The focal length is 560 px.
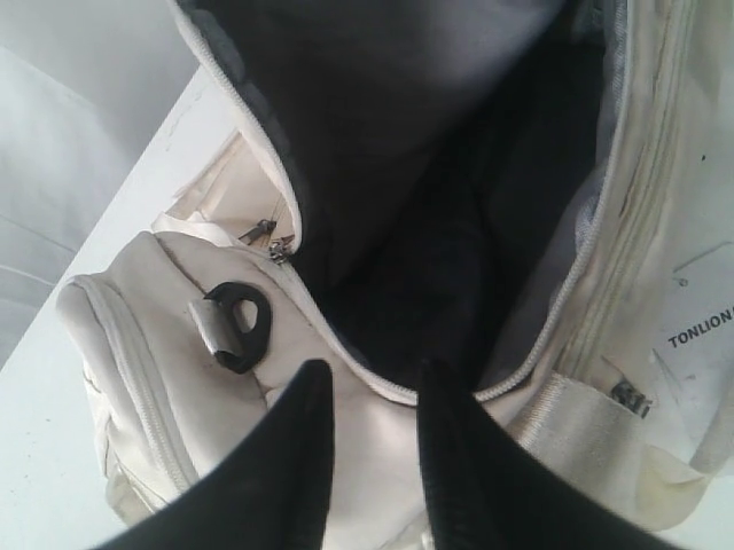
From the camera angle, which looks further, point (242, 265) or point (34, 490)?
point (34, 490)

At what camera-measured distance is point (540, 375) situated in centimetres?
18.4

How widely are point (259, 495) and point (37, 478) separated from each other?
1.806ft

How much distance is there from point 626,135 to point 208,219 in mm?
391

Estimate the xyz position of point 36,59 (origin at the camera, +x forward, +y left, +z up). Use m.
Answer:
(0.590, 0.341, 0.198)

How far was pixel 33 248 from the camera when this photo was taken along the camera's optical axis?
675mm

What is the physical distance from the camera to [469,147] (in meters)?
0.418

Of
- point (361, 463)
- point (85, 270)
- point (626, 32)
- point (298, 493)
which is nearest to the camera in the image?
point (298, 493)

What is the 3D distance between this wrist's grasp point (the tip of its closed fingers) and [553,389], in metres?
0.087

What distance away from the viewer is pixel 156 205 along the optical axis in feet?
2.001

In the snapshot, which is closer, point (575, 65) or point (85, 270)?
point (575, 65)

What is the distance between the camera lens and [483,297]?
0.329 metres

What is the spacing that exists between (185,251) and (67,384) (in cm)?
34.7

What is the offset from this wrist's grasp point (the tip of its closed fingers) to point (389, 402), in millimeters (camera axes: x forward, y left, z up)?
(87, -7, -24)

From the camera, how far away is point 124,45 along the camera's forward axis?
2.113 ft

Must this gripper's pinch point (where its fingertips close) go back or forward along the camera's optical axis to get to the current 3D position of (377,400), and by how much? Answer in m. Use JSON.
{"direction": "forward", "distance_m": 0.089}

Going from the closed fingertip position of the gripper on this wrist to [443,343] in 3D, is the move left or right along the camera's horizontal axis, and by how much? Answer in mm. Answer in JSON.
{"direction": "right", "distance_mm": 42}

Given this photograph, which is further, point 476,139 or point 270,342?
point 476,139

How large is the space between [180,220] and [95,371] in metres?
0.338

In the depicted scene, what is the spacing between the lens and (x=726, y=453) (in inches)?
10.82

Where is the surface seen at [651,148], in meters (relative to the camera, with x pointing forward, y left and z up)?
(0.224, -0.113, 0.040)

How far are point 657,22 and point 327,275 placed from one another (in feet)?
0.754

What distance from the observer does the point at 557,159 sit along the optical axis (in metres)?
0.374

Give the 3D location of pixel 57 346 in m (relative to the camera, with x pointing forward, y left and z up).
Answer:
(0.590, 0.318, -0.100)

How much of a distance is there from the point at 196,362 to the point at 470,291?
0.541 ft

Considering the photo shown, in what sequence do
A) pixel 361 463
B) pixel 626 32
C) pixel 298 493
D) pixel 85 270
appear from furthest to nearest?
pixel 85 270 > pixel 626 32 > pixel 361 463 > pixel 298 493

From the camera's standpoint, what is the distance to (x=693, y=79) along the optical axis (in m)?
0.244
